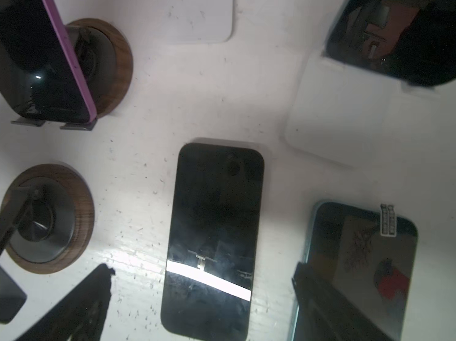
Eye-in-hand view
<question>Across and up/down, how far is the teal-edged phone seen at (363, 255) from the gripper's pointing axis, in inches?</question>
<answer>4.6 in right; 1.6 in down.</answer>
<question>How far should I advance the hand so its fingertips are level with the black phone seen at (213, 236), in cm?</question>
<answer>6.2 cm.</answer>
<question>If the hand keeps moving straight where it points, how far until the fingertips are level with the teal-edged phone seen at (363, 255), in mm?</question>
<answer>44 mm.</answer>
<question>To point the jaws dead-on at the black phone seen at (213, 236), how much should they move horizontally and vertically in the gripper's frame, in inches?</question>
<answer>0.3 in right; 1.7 in down.</answer>
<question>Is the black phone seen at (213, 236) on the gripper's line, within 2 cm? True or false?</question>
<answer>False.</answer>
